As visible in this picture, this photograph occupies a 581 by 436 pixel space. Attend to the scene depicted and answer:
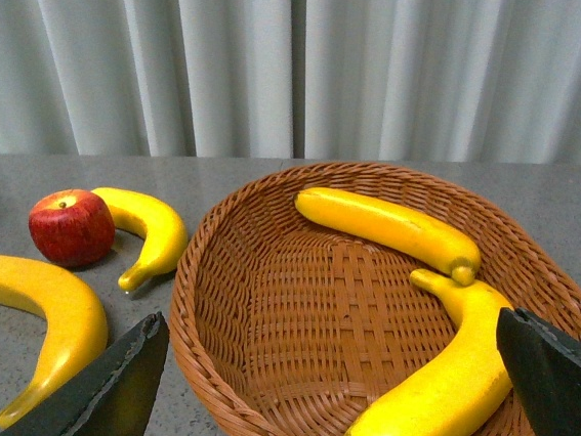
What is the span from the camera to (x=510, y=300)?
11.65 inches

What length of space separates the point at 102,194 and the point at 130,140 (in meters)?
0.266

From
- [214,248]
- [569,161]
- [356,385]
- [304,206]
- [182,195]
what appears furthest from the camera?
[569,161]

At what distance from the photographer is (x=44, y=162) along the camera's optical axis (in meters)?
0.630

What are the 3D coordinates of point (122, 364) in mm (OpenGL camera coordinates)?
(-32, -28, -77)

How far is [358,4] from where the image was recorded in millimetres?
561

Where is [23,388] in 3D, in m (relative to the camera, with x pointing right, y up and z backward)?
(-0.178, -0.114, -0.265)

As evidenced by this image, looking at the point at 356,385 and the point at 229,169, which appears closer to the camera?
the point at 356,385

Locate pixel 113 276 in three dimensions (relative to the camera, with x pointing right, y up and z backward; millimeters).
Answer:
(-162, -54, -370)

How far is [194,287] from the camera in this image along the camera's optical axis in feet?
0.856

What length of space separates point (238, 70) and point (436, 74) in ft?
0.955

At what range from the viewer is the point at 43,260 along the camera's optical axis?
393 millimetres

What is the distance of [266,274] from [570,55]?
20.79 inches

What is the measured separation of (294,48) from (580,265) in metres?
0.440

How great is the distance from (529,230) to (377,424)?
1.154 feet

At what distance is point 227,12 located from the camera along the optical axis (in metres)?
0.578

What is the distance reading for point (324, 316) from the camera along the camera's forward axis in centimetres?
31.0

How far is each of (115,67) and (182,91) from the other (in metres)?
0.106

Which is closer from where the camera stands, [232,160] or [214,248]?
[214,248]

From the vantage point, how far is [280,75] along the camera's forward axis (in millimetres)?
587

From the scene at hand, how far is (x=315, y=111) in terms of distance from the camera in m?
0.613

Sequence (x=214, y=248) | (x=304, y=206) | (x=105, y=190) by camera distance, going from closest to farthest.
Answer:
(x=214, y=248), (x=304, y=206), (x=105, y=190)

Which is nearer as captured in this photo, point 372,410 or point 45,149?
point 372,410
